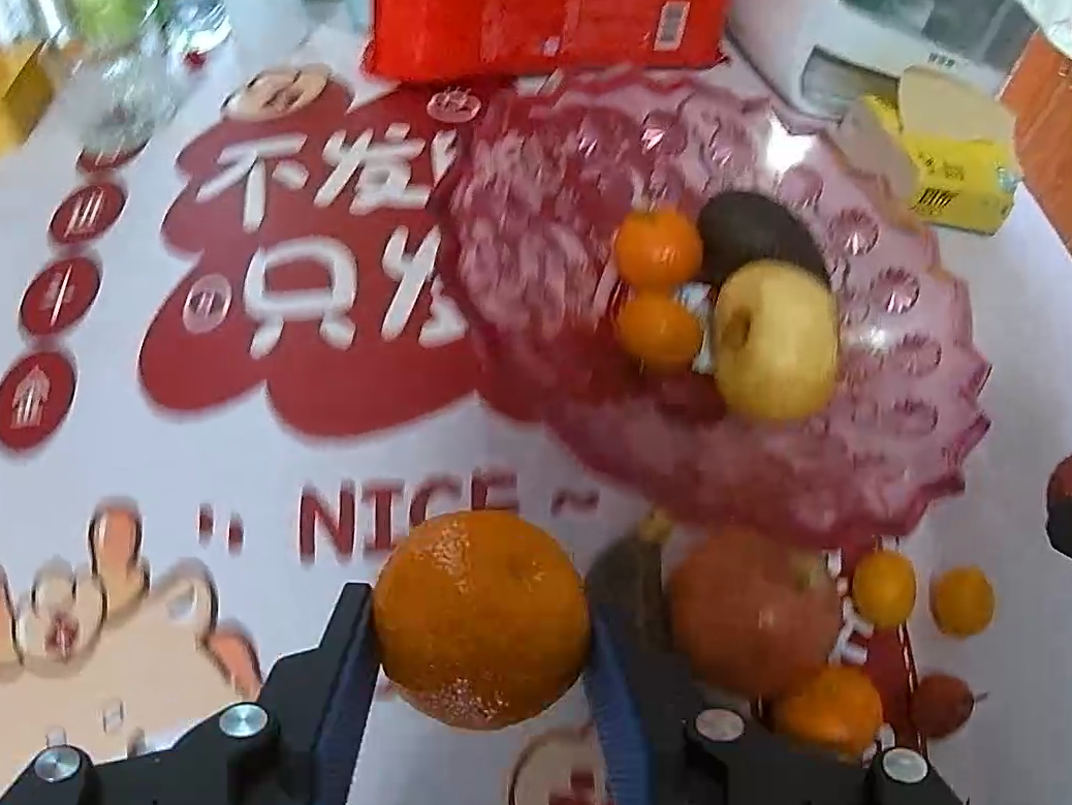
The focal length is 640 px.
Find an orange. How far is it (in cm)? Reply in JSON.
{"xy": [480, 619], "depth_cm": 9.9}
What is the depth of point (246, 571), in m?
0.244
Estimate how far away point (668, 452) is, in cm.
23.1
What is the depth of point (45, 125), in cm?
37.3
